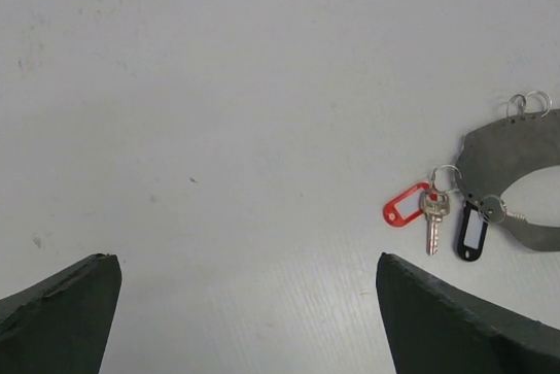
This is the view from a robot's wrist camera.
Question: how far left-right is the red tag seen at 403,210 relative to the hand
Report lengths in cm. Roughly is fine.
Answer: My estimate is 12 centimeters right.

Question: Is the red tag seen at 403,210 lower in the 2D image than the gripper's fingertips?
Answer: No.

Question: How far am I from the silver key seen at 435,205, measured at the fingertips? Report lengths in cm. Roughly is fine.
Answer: I estimate 26 centimeters.

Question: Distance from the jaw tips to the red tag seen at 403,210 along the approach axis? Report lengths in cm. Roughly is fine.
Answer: 15 centimeters from the fingertips.

